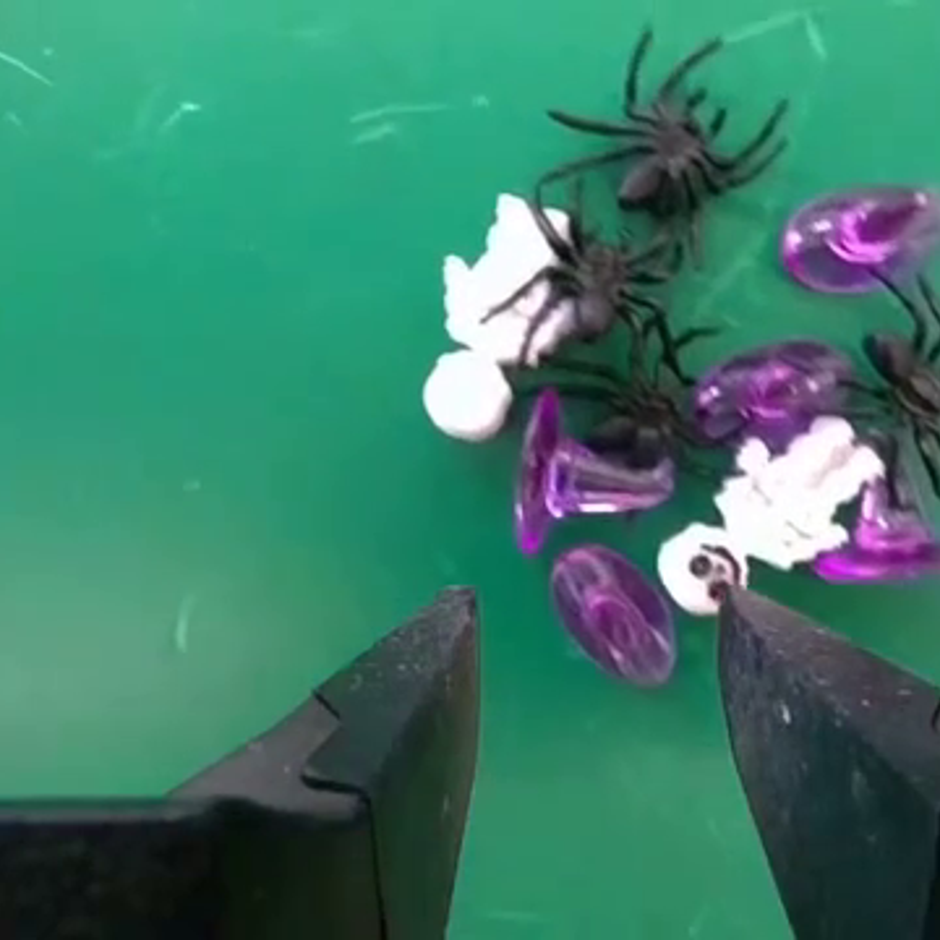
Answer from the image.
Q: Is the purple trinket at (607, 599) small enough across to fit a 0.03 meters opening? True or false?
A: True
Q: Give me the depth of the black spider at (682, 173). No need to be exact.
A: Roughly 13 centimeters
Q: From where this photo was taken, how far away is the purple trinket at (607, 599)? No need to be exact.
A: Roughly 13 centimeters
